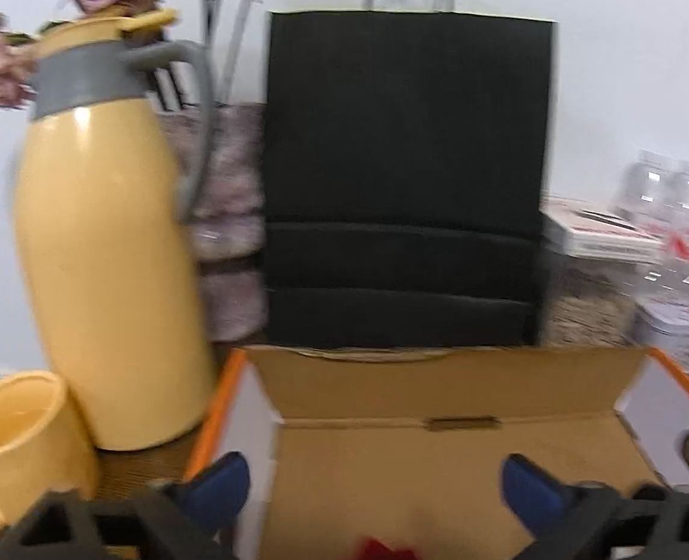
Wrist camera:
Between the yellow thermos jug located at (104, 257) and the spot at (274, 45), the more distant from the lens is the spot at (274, 45).
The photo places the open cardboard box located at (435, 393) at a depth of 13 inches.
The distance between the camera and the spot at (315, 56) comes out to 14 inches.
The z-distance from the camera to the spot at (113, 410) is 11 inches.
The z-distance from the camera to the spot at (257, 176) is 16 inches.
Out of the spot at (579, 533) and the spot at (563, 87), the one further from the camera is the spot at (563, 87).
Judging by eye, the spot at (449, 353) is 12 inches from the camera.
